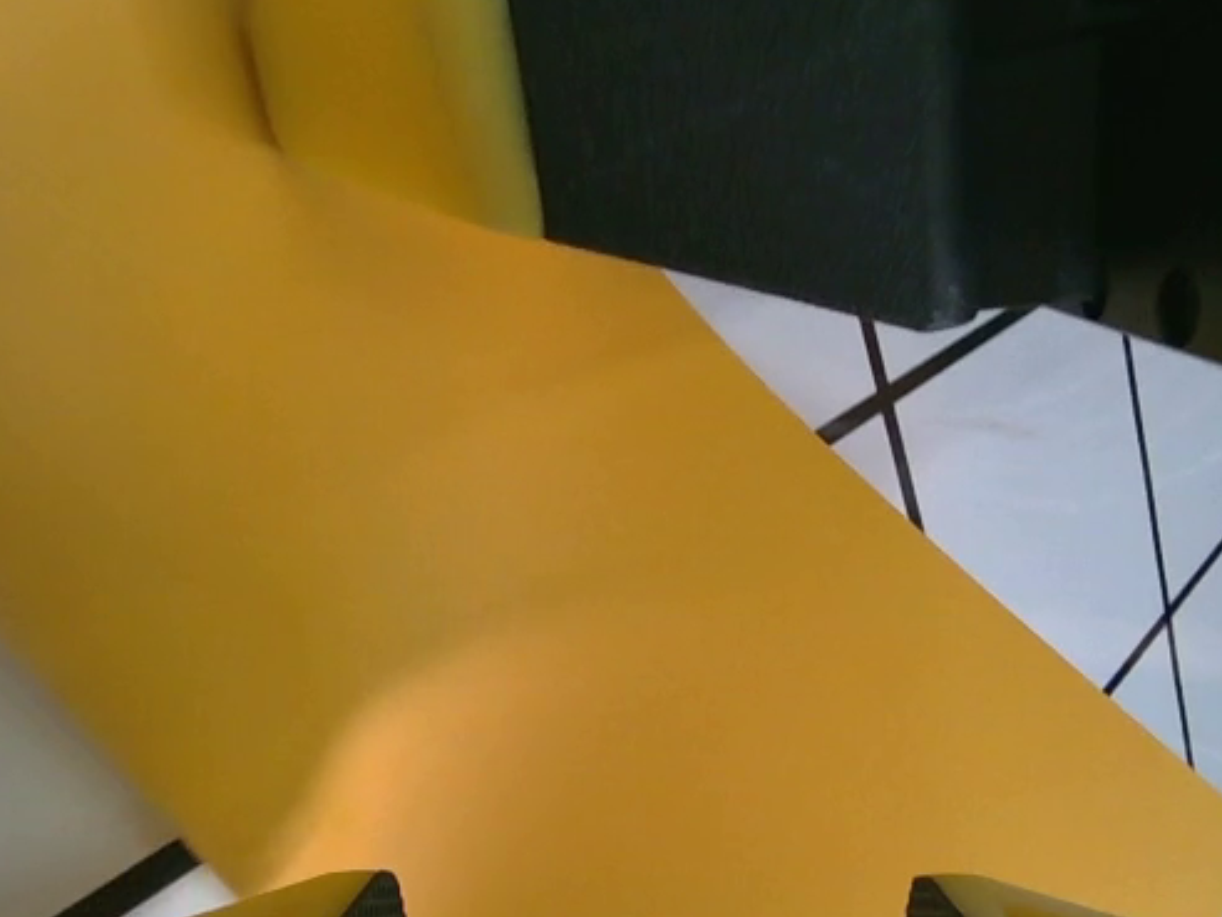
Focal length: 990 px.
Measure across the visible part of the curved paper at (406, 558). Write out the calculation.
True size ≈ 9.4 cm
Endpoints: (149, 793), (687, 303)
Apparent size = √((687 − 149)² + (793 − 303)²) = 728 px
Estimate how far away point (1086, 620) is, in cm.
23.5
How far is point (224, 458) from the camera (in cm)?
10.2
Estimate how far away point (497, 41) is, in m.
0.072
